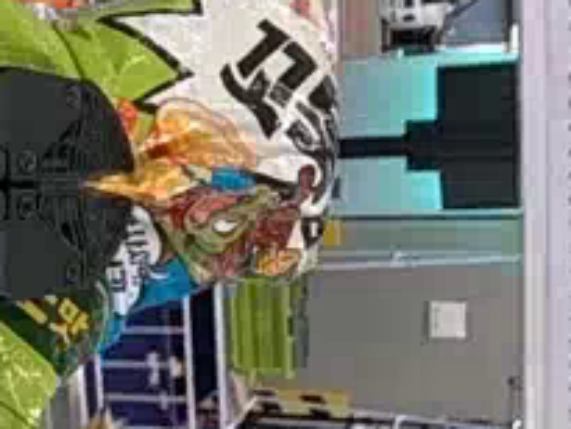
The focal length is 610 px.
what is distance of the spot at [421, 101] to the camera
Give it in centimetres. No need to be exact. 211 cm
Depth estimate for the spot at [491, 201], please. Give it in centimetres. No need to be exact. 140 cm
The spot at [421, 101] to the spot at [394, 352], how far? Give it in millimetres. 902 mm
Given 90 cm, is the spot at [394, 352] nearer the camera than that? no
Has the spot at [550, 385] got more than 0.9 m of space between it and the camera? no
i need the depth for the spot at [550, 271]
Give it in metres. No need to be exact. 0.39 m
